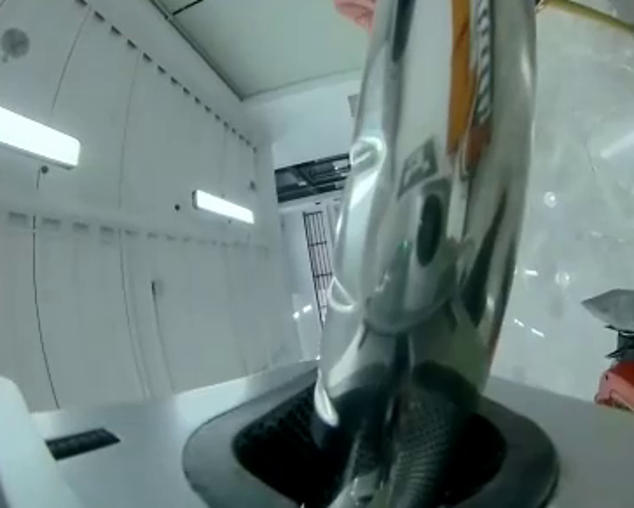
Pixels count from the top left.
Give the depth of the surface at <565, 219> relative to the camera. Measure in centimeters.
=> 85.6 cm
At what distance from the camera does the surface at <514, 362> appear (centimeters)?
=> 165.8 cm
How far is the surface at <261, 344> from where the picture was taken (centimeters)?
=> 387.1 cm
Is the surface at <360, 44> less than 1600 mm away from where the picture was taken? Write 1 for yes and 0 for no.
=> 0
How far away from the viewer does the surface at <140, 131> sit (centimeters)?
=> 231.3 cm
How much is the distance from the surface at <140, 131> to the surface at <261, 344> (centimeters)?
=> 307.7 cm
